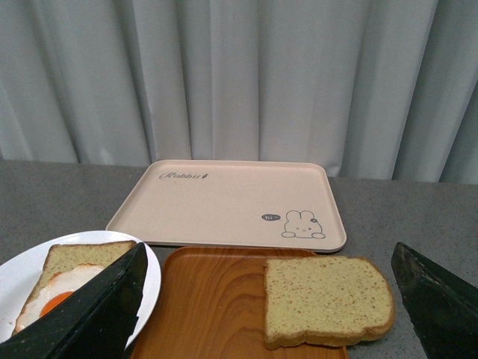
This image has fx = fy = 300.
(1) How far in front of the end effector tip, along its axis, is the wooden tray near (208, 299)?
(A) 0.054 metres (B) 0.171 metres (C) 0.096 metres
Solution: (B) 0.171 metres
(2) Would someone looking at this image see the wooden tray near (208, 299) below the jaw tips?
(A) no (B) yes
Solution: (B) yes
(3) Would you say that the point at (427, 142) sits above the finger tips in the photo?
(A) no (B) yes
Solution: (B) yes
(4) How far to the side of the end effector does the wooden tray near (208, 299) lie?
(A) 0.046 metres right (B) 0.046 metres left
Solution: (B) 0.046 metres left
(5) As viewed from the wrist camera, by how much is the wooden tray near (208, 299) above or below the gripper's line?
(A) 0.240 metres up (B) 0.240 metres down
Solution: (B) 0.240 metres down
